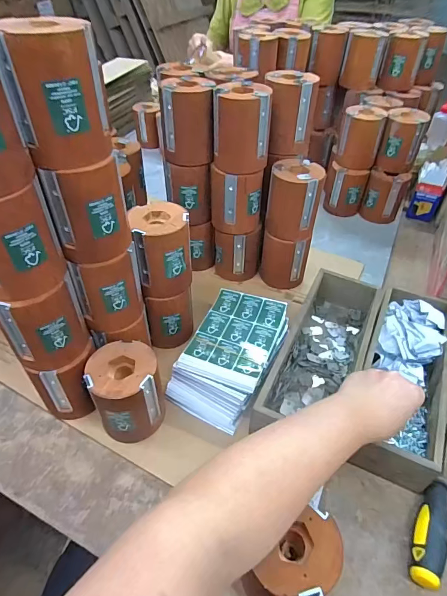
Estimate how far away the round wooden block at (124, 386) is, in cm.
45.1
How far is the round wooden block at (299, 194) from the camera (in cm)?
58.3
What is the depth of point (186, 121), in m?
0.516
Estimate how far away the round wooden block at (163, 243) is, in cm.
48.6
